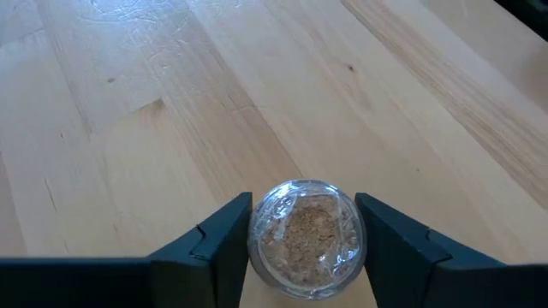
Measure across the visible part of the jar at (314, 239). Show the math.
Physical span ≈ 3.7 cm
Edge pixels: (247, 239), (366, 239)
Span in pixels = 366 - 247 = 119 px
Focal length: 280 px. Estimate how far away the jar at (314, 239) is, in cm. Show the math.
Depth = focal length × physical span / span in pixels = 280 × 3.7 / 119 = 8.7 cm
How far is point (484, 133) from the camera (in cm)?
15.7
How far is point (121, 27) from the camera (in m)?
0.20
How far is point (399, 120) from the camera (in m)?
0.16
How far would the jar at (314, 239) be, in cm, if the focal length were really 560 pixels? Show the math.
Depth = focal length × physical span / span in pixels = 560 × 3.7 / 119 = 17.4 cm
